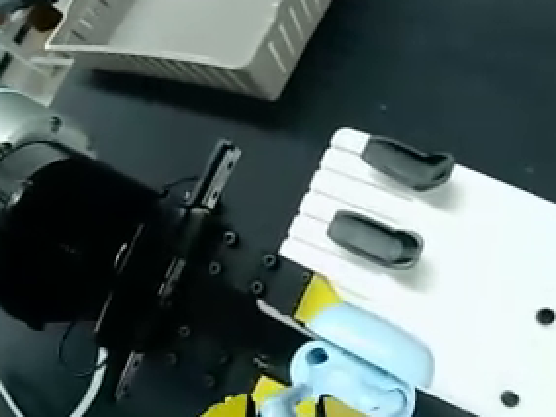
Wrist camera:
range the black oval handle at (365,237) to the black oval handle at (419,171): 60 millimetres
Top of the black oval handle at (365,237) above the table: 42 millimetres
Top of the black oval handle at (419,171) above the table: 40 millimetres
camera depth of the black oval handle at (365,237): 271 millimetres
